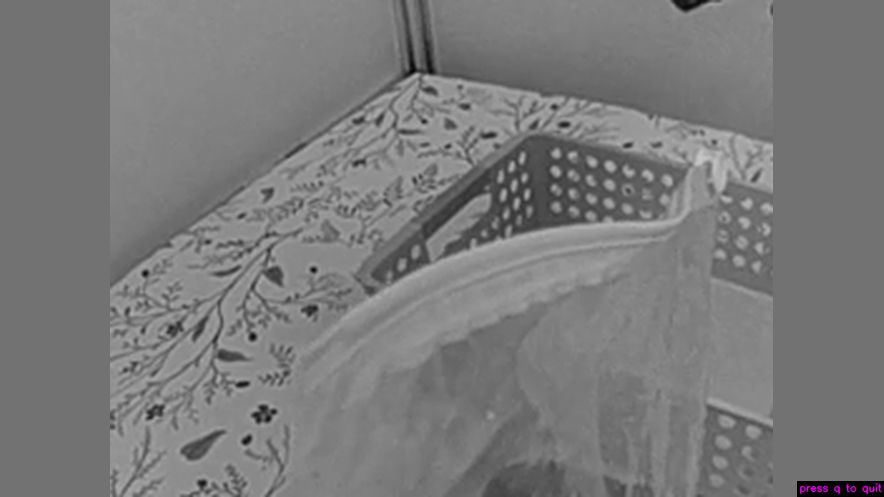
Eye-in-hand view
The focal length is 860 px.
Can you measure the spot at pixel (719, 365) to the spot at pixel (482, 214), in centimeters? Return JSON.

{"result_cm": 19.5}

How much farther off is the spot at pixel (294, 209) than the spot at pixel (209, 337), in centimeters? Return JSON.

{"result_cm": 13.8}

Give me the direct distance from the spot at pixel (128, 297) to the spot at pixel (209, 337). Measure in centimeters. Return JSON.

{"result_cm": 10.8}

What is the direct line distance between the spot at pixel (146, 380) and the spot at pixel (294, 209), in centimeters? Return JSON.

{"result_cm": 22.7}

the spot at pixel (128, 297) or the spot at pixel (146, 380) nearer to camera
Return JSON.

{"result": "spot at pixel (146, 380)"}

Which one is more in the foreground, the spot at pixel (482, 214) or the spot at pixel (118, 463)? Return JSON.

{"result": "spot at pixel (118, 463)"}

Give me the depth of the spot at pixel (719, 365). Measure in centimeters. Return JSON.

{"result_cm": 52.7}

